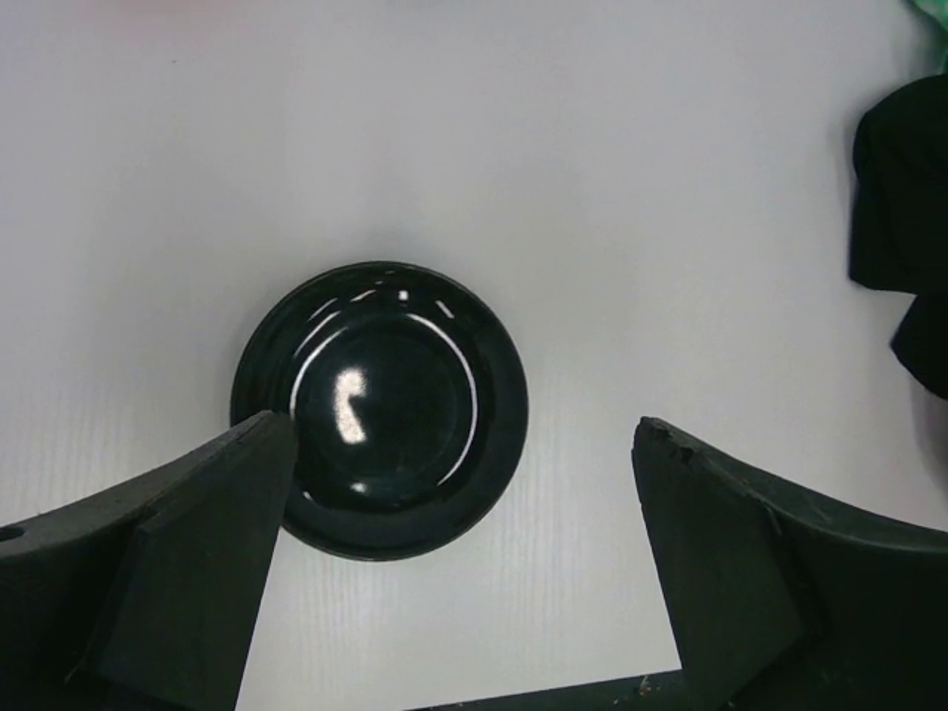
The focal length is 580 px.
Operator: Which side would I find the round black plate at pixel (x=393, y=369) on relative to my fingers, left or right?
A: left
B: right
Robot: A
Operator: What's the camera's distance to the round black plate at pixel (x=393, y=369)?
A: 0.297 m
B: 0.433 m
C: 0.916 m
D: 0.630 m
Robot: A
